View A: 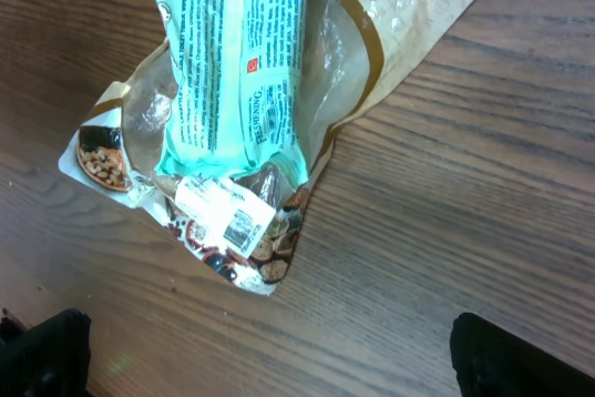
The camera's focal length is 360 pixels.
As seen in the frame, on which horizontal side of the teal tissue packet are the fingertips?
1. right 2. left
1. right
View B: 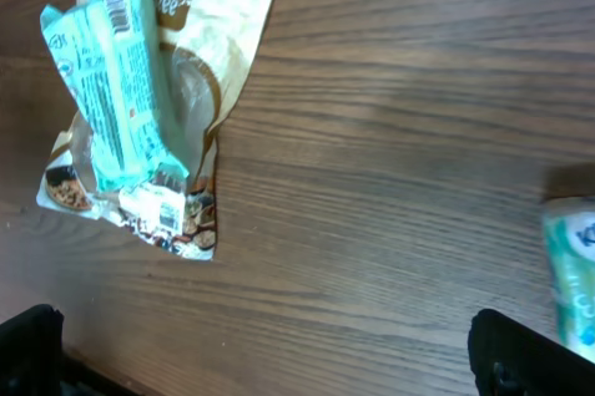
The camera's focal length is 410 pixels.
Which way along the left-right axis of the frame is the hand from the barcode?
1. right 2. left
1. right
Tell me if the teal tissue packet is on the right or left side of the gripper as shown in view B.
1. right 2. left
2. left
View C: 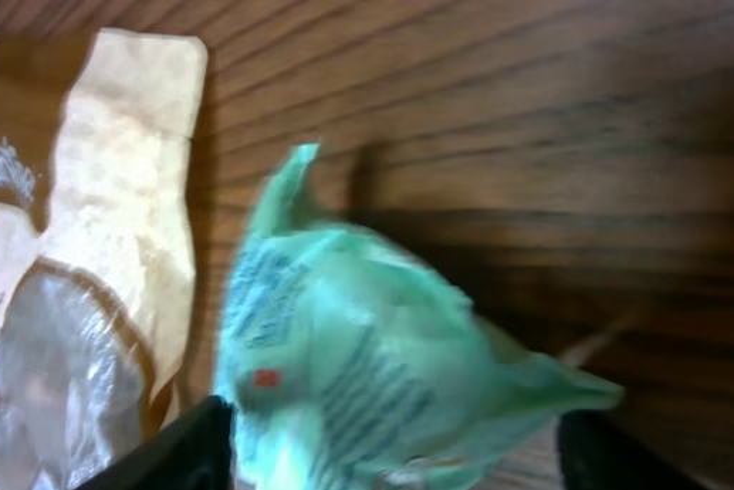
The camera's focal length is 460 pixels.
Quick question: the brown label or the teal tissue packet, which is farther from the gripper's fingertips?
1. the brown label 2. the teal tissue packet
1. the brown label
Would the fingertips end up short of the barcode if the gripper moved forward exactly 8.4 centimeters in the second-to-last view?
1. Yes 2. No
1. Yes
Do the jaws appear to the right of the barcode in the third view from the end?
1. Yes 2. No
1. Yes
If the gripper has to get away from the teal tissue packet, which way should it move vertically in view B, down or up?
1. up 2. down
2. down
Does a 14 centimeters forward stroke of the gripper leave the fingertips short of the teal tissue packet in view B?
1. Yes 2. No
1. Yes
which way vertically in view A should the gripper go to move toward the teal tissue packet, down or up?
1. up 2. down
1. up
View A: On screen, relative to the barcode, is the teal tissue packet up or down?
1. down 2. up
2. up
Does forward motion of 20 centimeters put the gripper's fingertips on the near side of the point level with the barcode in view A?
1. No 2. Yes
1. No
